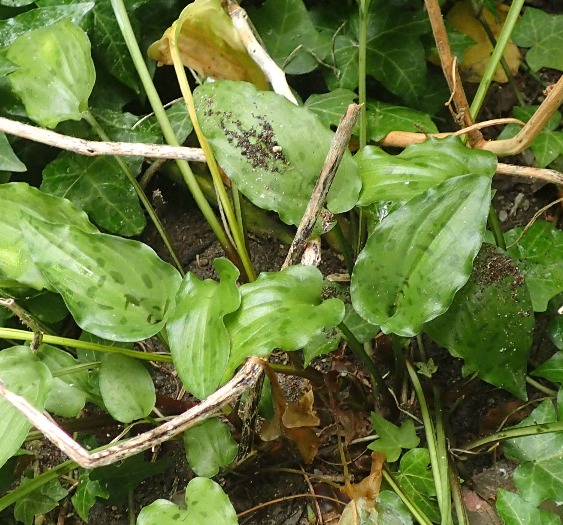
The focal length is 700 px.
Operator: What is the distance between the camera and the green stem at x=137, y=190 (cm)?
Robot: 47.7 centimetres.
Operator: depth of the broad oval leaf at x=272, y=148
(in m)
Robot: 0.396 metres.
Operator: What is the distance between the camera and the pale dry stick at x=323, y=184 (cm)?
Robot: 37.4 centimetres.
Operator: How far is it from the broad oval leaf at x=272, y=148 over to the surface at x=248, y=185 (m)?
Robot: 0.025 metres.
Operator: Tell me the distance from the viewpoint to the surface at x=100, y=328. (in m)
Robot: 0.372 metres.
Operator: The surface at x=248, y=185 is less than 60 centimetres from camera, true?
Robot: Yep.
